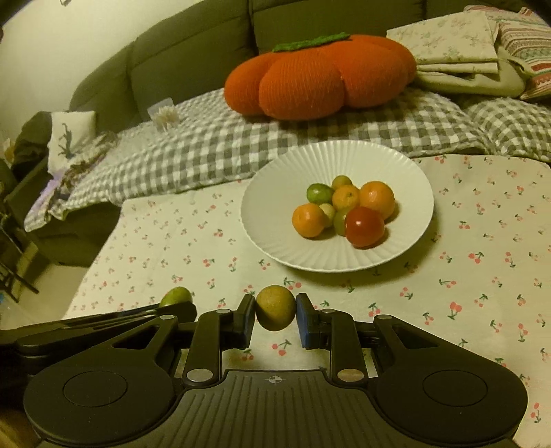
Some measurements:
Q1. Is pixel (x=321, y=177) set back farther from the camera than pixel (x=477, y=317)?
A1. yes

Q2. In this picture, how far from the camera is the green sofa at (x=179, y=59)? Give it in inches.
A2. 30 in

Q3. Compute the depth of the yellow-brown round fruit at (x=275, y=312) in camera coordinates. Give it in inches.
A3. 5 in

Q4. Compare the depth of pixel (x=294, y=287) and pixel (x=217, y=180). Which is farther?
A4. pixel (x=217, y=180)

